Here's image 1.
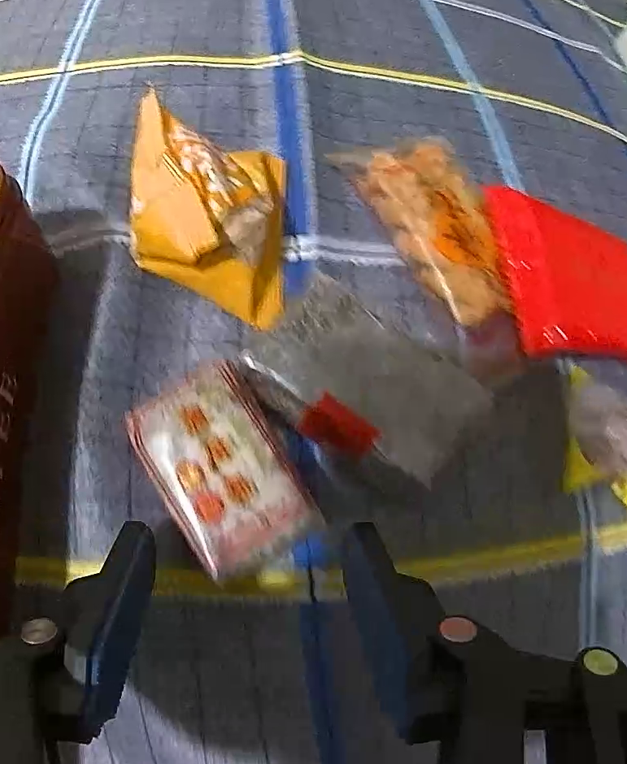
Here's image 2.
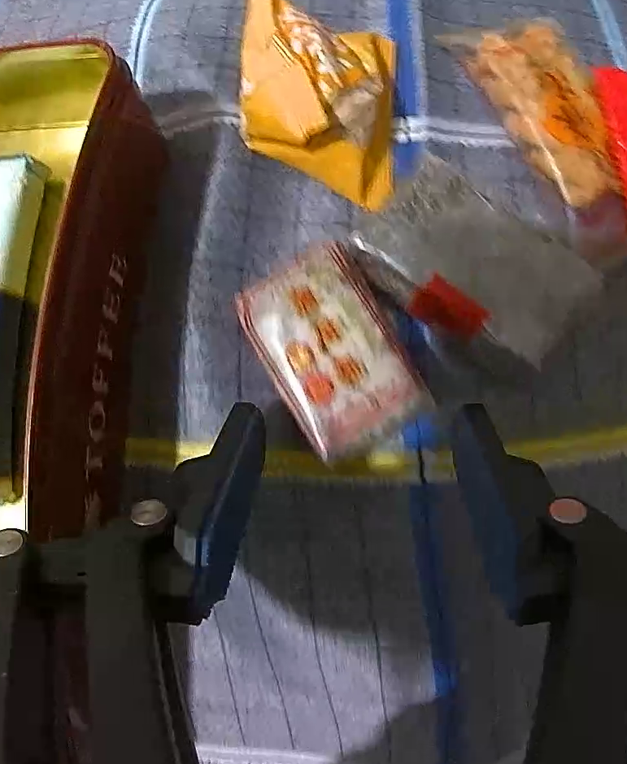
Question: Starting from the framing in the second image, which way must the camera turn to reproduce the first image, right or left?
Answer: right

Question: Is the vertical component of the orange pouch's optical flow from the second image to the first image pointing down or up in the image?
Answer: down

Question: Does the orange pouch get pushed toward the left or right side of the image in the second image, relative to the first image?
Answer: right

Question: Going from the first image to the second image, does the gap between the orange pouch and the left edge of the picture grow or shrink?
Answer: grow

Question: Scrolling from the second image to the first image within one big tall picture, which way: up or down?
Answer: up

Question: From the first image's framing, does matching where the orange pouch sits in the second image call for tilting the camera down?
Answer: yes

